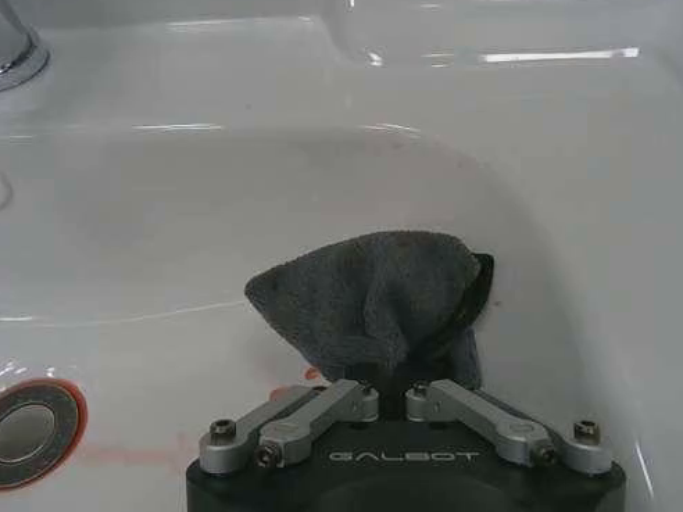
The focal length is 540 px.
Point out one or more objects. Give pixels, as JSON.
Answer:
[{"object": "towel", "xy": [372, 294]}]

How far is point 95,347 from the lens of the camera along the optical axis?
1.066ft

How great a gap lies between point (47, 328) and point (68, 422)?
2.42 inches

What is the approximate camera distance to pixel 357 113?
269 mm

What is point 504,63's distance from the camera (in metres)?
0.286

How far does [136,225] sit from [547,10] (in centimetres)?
25.2

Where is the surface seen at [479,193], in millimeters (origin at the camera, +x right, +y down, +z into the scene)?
(61, -28, 239)

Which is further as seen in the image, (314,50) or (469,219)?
(314,50)

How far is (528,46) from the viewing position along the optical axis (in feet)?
0.947

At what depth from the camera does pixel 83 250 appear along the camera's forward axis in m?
0.309

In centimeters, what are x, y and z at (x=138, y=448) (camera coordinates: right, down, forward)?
(-10.9, 10.3, 29.4)

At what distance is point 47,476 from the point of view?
0.289 meters

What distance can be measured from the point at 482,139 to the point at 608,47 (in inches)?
4.07

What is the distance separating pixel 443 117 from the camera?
0.263 metres

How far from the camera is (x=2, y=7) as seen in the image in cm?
27.6

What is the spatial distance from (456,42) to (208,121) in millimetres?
137

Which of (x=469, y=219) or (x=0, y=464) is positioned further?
(x=0, y=464)

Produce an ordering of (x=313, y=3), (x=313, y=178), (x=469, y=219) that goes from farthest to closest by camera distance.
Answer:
(x=313, y=3)
(x=313, y=178)
(x=469, y=219)
